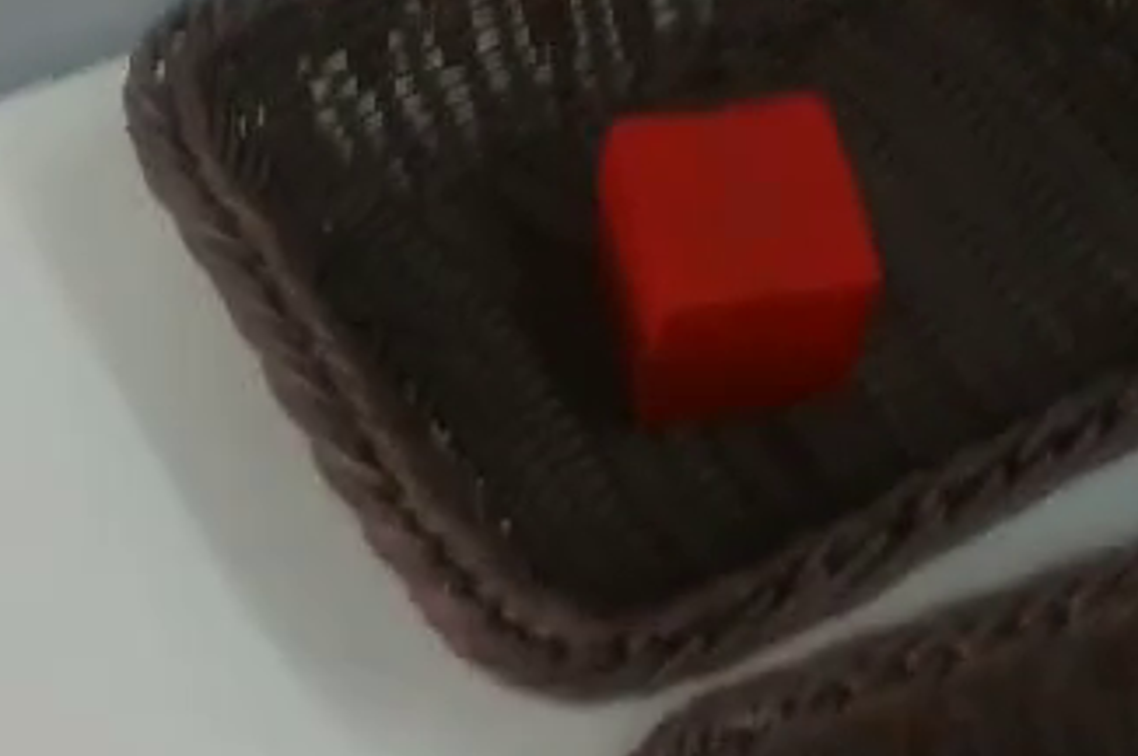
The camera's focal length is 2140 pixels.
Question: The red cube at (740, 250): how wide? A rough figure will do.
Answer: The width of the red cube at (740, 250) is 54 millimeters.

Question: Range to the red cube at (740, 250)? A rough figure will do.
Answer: The distance from the camera to the red cube at (740, 250) is 440 millimeters.

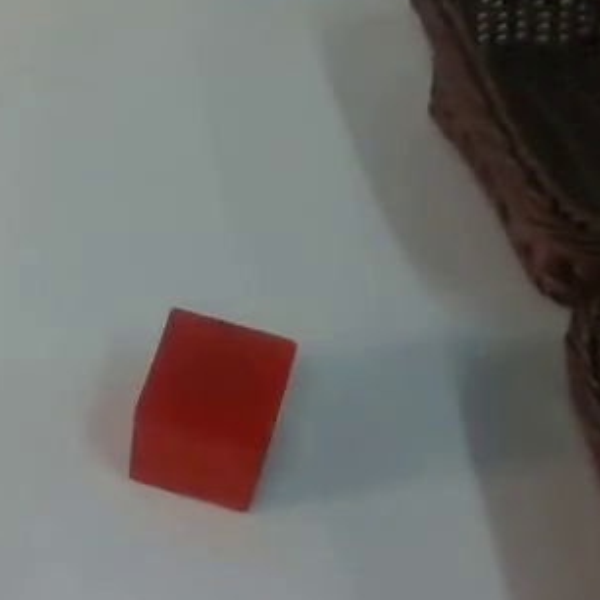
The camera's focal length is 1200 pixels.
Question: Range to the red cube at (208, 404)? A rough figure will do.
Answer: The distance from the camera to the red cube at (208, 404) is 427 millimeters.

